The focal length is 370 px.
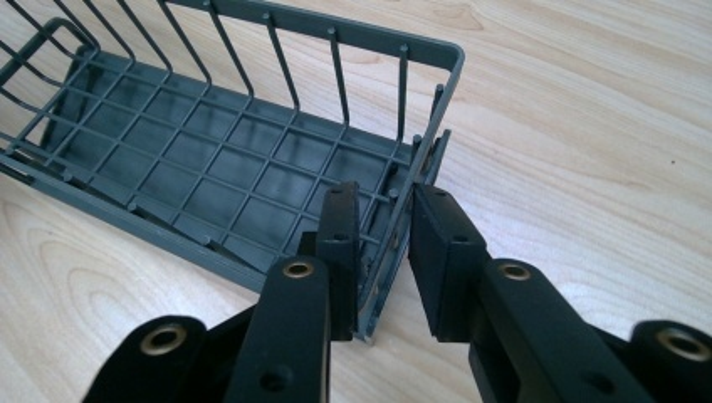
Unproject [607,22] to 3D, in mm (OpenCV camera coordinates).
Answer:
(172, -122, 247)

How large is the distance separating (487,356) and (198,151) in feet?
0.657

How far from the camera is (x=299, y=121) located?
0.727ft

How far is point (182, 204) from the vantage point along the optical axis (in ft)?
0.671

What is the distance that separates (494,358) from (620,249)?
6.24 inches

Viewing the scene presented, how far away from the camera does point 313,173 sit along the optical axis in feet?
0.679

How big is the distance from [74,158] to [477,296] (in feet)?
0.822

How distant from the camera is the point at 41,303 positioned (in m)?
0.206

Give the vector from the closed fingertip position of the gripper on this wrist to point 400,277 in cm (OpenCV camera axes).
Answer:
(1.5, 3.4, 7.8)

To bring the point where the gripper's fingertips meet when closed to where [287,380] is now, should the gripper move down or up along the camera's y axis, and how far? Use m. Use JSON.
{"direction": "down", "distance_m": 0.017}

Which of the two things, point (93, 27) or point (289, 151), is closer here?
point (289, 151)

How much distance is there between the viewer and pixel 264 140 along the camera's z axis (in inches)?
8.66

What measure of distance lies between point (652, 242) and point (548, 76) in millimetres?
116

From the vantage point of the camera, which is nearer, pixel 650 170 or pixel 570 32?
pixel 650 170

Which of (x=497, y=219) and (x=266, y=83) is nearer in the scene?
(x=497, y=219)

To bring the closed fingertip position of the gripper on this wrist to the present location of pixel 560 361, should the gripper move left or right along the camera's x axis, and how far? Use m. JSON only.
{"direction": "right", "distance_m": 0.020}

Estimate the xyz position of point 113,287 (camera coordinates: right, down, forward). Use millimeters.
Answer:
(-137, 49, 205)

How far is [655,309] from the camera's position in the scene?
17.4 centimetres

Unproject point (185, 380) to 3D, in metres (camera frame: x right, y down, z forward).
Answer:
(-0.024, 0.025, 0.052)

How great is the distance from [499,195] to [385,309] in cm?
9.0

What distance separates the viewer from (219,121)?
0.227m

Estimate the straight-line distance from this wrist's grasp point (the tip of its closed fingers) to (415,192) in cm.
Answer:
1.4

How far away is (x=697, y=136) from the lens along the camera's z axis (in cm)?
20.7

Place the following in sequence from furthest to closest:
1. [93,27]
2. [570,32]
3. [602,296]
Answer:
[93,27] → [570,32] → [602,296]

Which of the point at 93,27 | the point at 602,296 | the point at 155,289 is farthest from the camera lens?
the point at 93,27

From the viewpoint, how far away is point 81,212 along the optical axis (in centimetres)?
22.7

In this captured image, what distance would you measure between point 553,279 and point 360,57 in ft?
0.603
